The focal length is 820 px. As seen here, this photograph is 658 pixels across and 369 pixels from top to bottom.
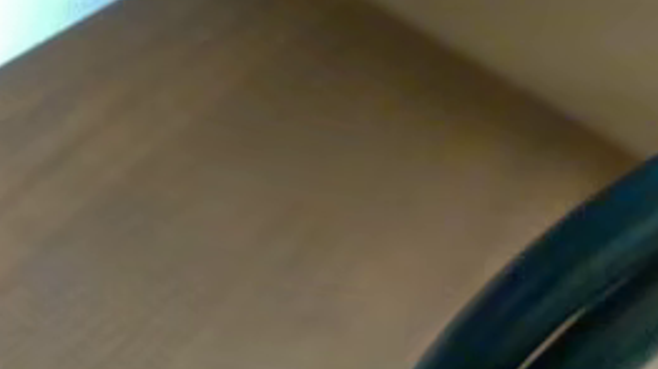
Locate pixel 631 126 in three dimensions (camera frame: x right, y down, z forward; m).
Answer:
(0.314, -0.059, 0.838)

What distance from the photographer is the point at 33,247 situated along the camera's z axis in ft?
1.895

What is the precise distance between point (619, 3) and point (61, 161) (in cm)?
52.8

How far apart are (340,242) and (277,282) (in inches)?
2.80

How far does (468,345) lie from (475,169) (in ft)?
2.279

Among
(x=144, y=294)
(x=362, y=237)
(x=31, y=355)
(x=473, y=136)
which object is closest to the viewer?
(x=31, y=355)

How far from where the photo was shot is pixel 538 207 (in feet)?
2.461

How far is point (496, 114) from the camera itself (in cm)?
83.3

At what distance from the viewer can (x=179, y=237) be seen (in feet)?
2.029

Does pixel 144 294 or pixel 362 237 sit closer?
pixel 144 294

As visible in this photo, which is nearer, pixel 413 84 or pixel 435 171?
pixel 435 171

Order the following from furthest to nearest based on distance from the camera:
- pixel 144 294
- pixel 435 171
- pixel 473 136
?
pixel 473 136, pixel 435 171, pixel 144 294

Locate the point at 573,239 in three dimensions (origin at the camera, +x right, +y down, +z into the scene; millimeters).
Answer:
(25, 6, 81)

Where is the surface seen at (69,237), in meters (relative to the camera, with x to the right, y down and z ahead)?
(-0.186, 0.039, 0.592)

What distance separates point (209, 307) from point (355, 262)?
0.126 metres

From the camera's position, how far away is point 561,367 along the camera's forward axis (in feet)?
0.262

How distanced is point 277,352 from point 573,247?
1.653 ft

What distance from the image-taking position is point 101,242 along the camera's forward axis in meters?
0.596

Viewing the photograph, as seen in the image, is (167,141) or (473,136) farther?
(473,136)

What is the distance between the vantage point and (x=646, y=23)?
780 mm

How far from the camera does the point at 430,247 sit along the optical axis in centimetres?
67.8

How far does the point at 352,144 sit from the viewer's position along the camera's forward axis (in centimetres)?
74.4

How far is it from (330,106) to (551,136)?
23.4 cm
